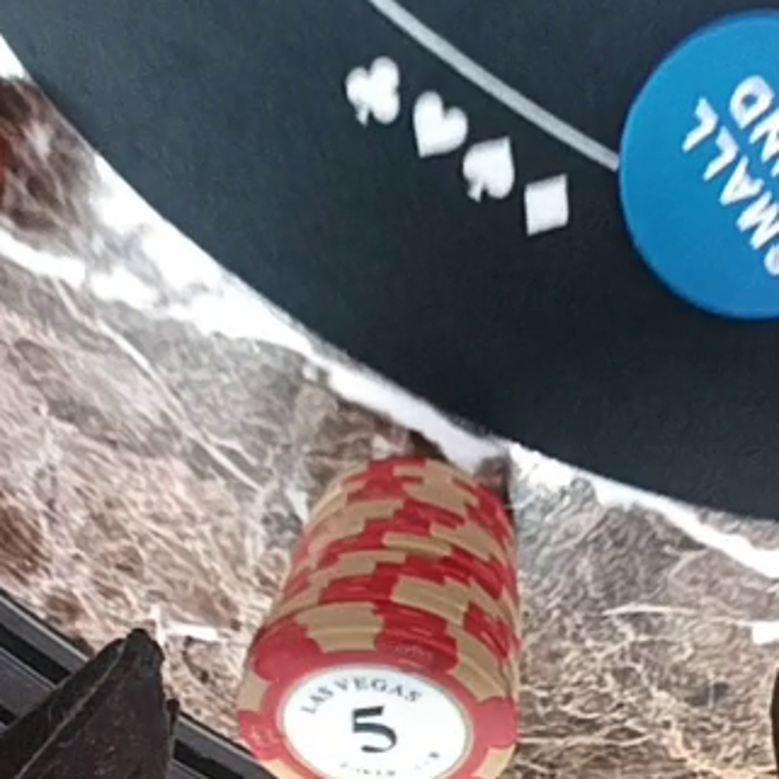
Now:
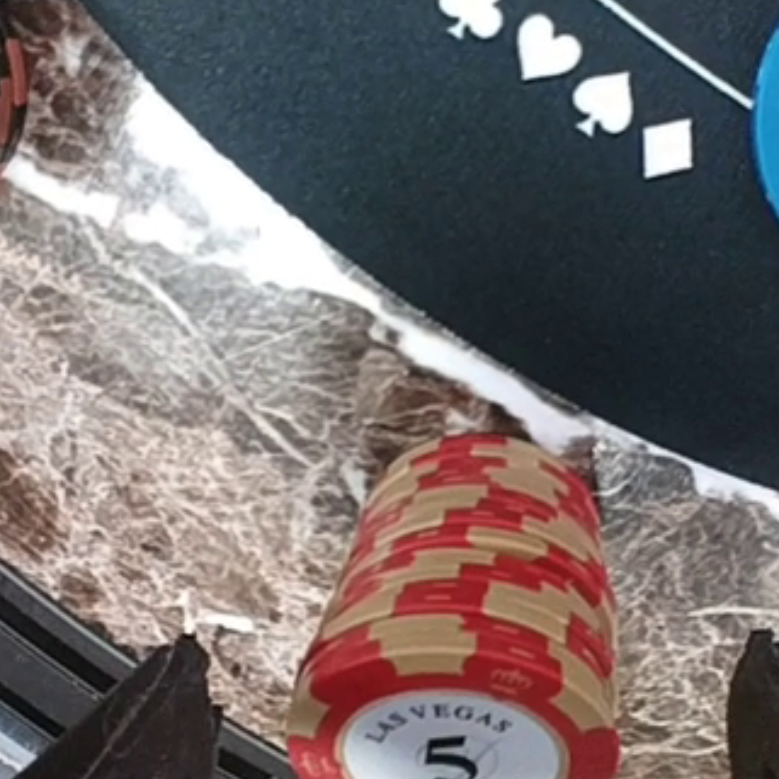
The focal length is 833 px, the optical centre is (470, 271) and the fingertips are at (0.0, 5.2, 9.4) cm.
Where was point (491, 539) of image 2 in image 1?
[403, 542]
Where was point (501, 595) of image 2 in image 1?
[408, 587]
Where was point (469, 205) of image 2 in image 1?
[380, 262]
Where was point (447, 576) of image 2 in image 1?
[365, 572]
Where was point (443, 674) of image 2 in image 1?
[359, 650]
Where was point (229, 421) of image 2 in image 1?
[188, 452]
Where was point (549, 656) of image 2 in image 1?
[447, 635]
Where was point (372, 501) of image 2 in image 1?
[312, 517]
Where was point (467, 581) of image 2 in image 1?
[380, 575]
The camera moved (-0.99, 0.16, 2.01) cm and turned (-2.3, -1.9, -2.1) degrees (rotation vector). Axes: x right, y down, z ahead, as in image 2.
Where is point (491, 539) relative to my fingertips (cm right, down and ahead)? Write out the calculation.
Match in image 1: (403, 542)
Lens distortion: small
With the camera's turn undone = (403, 542) rotated by (2.3, 1.9, 2.1) degrees = (422, 503)
Parallax in x = 422 − 491 = -69 px
Pixels from centre = 422 − 470 = -48 px
Depth = (focal length × move right − pixels from centre × move ahead) ÷ parallax = (833 × (-0.99) − (-48) × 2.01) ÷ (-69) = (-824.67 − (-96.48)) ÷ (-69) = -728.19 ÷ (-69) = 10.6 cm
Right of the camera = (x − centre x) × depth ÷ focal length = (491 − 470) × 10.6 ÷ 833 = 0.3 cm
Down from the camera = (y − centre y) × depth ÷ focal length = (539 − 271) × 10.6 ÷ 833 = 3.4 cm
Offset = (right, down, depth) − fingertips = (0.3, 3.4, 10.6) − (0.0, 5.2, 9.4) = (0.3, -1.8, 1.2) cm
Between the fingers? no
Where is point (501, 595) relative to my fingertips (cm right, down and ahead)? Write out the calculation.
Match in image 1: (408, 587)
Lens distortion: too large to triangulate
Estimated depth ≈ 9.0 cm
Right of the camera ≈ 0.3 cm
Down from the camera ≈ 3.7 cm
Offset = (right, down, depth) − fingertips = (0.3, 3.7, 9.0) − (0.0, 5.2, 9.4) = (0.3, -1.5, -0.4) cm
Between the fingers? maybe
